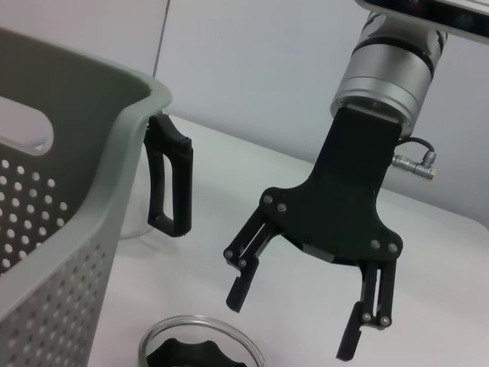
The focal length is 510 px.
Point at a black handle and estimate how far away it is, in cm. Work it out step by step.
Pixel: (163, 140)
Endpoints: (167, 115), (172, 236)
Apparent span = √((172 - 167)² + (236 - 115)²) = 121 px
Physical span ≈ 10.9 cm
Distance = focal length · physical span / apparent span = 510 · 10.9 / 121 = 45.9 cm
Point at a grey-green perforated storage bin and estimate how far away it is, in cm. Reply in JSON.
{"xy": [50, 208], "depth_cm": 28.8}
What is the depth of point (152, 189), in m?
0.462
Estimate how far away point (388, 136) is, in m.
0.319
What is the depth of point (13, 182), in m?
0.293
